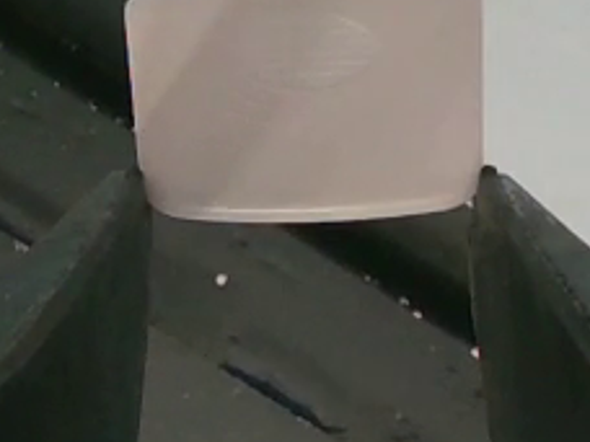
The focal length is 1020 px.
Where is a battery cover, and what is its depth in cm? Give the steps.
Position in the image: (301, 99)
Endpoints: (133, 85), (482, 85)
Apparent size = 482 - 133 = 349 px
Physical size ≈ 5.1 cm
Depth = focal length · physical size / apparent size = 1020 · 5.1 / 349 = 14.9 cm
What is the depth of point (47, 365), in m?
0.085
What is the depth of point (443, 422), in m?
0.356
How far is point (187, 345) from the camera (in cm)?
36.1
